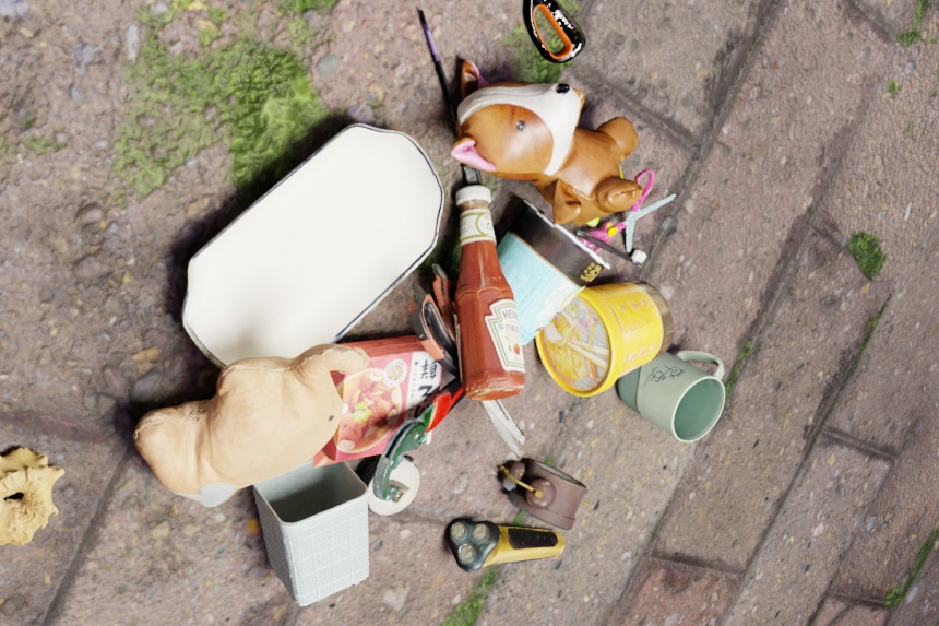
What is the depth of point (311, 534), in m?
0.931
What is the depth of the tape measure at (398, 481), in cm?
104.0
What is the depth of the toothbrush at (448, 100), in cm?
94.3
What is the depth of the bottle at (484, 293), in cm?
95.4
